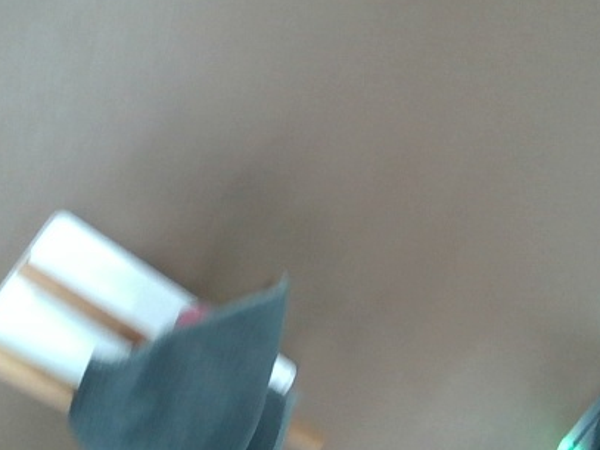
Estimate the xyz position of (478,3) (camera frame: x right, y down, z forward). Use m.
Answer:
(0.152, -0.188, 0.511)

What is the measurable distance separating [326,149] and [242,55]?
0.330ft

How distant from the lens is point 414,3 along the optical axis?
49.1 centimetres

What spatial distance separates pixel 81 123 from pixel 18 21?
7.7 centimetres

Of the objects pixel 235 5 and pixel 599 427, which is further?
pixel 599 427

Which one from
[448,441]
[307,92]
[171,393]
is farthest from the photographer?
[448,441]

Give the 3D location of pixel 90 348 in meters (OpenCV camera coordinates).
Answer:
(-0.164, 0.097, 0.433)

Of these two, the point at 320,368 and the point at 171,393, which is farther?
the point at 320,368

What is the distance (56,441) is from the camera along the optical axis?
0.433 metres

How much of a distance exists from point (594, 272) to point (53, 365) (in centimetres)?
52.7

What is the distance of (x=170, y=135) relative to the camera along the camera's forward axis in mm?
436

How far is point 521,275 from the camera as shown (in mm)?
568

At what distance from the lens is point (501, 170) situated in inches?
21.38

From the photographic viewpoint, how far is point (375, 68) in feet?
1.594

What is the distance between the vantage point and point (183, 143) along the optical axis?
17.33 inches

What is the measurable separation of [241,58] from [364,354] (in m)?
0.277

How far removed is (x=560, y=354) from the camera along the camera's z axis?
1.969ft

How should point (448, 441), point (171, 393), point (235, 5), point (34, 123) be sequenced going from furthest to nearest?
point (448, 441) > point (235, 5) > point (34, 123) > point (171, 393)

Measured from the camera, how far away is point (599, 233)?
0.594 meters

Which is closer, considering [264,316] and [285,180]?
[264,316]

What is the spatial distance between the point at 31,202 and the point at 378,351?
1.052 feet

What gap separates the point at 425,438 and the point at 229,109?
366 mm

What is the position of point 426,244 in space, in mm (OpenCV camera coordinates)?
(115, 18, 526)
